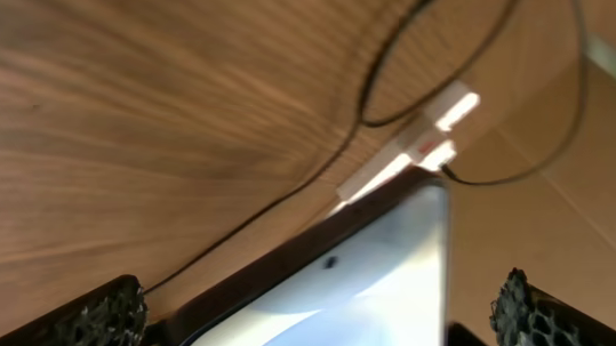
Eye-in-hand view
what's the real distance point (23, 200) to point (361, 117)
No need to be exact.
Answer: approximately 26cm
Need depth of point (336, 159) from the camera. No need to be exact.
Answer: approximately 40cm
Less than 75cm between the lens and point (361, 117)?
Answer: yes
